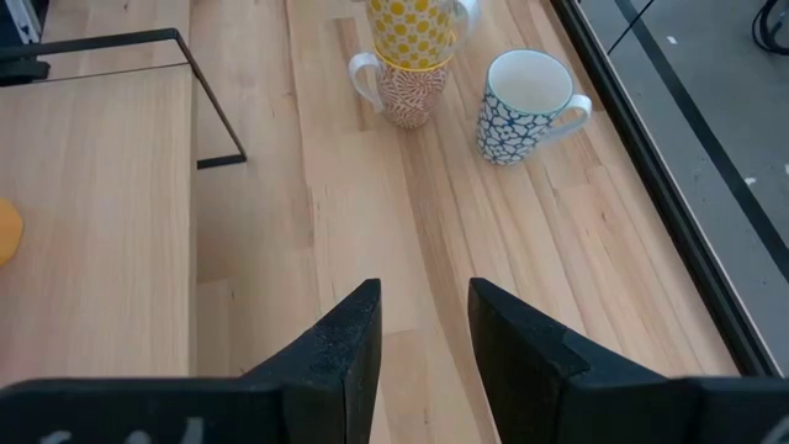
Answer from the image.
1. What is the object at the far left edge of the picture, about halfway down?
It is a rounded yellow-orange object, only partly in view, on the raised wooden panel.
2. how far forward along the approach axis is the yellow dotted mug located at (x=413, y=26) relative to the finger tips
About 29.9 centimetres
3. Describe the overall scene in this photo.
A black gripper points down over a light wooden surface with patterned mugs near the top. Two mugs are stacked, and a third stands on its own to their right. A raised wooden panel with a black metal frame is on the left, and a grey floor shows at the upper right.
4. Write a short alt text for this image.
A black gripper hovers over a wooden surface with patterned mugs at the far side.
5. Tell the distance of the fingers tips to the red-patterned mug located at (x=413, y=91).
About 35.7 centimetres
